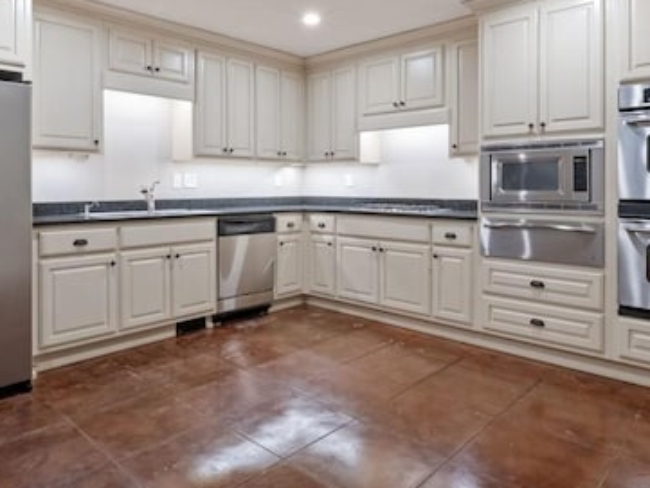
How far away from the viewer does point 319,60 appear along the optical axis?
4929mm

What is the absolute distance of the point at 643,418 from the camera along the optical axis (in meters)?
2.69

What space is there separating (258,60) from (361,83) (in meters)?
1.00

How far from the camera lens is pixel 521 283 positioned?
11.5ft

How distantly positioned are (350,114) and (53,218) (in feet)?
8.98

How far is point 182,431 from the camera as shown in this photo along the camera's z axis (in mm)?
2474

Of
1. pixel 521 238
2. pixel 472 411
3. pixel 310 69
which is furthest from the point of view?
pixel 310 69

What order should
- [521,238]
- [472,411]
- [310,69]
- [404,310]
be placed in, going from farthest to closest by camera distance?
[310,69]
[404,310]
[521,238]
[472,411]

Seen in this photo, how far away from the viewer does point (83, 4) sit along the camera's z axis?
3367 millimetres

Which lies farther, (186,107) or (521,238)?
(186,107)

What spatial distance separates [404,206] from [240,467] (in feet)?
10.0

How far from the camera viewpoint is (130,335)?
12.0 ft

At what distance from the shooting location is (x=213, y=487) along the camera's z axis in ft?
6.72

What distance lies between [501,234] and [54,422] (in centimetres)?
288

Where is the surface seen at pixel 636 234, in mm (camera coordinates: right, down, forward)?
(1770, -66, 2983)

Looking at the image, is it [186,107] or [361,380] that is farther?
[186,107]

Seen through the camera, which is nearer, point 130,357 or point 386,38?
point 130,357

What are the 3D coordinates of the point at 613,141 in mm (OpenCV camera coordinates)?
(1693, -617, 3024)

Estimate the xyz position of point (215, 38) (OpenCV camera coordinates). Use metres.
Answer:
(-0.95, -1.78, 4.21)

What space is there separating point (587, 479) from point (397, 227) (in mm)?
2269

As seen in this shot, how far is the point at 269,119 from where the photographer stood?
482cm

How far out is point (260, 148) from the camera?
4.77 meters

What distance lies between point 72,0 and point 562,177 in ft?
11.4
